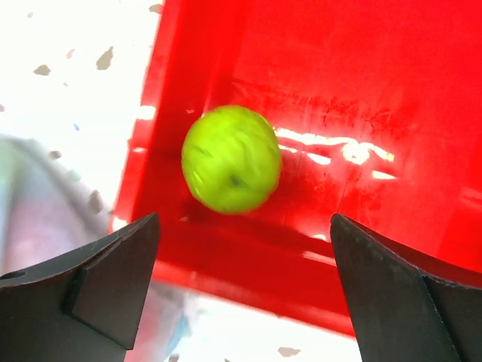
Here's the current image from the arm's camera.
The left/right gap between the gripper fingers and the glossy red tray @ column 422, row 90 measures 14cm right.
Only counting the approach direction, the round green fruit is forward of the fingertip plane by 4cm.
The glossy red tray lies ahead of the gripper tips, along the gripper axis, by 12cm.
